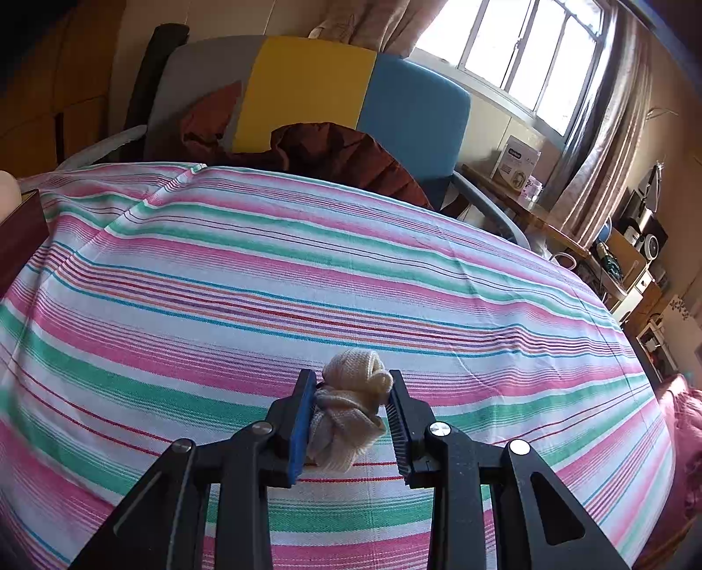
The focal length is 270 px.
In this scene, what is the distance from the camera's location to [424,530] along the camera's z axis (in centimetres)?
8.6

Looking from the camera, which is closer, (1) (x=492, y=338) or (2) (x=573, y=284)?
(1) (x=492, y=338)

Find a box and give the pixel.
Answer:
[19,232]

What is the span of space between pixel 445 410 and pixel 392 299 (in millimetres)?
92

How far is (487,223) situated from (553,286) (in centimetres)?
114.4

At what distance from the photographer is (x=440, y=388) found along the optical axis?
153mm

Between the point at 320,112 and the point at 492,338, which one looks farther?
the point at 320,112

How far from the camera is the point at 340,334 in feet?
0.532

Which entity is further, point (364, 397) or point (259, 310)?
point (259, 310)

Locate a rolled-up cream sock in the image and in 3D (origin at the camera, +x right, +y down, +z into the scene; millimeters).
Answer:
(351,412), at (1, 40, 97)

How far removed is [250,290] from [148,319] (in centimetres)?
6.8

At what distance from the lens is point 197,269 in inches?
6.36

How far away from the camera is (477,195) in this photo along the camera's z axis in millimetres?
696

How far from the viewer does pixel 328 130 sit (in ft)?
1.430

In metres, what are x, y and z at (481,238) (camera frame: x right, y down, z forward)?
(0.203, -0.105, 0.371)

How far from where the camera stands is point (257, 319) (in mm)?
150

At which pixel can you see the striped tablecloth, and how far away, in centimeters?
[263, 272], 17.9 centimeters

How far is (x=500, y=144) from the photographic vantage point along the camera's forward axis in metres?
0.993

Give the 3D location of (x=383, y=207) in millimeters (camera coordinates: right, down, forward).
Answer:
(45, -129, 334)

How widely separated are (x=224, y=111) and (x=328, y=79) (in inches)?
12.96
